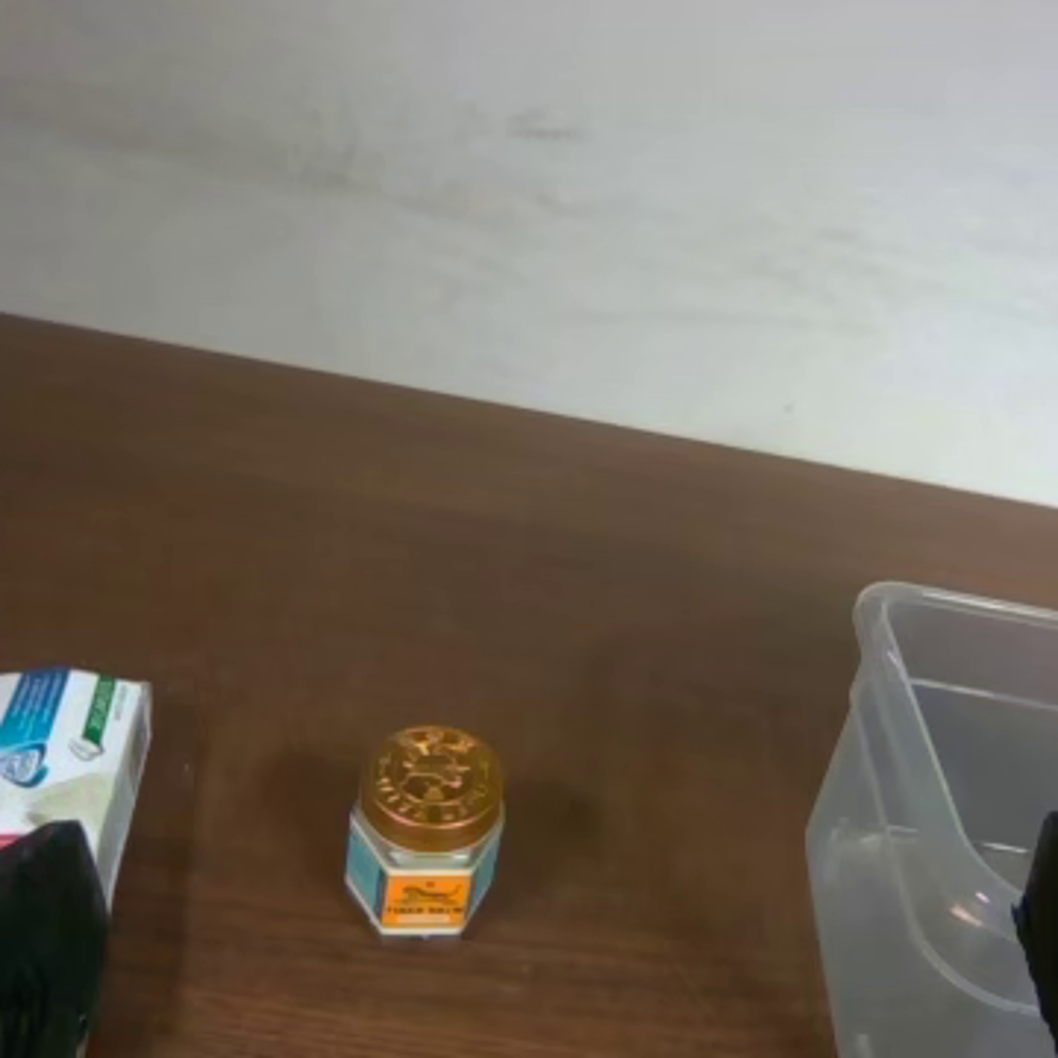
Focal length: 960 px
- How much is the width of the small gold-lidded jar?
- Roughly 4.0 centimetres.
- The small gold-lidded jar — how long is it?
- I'd say 5.8 centimetres.
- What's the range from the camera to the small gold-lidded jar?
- Roughly 25.5 centimetres.
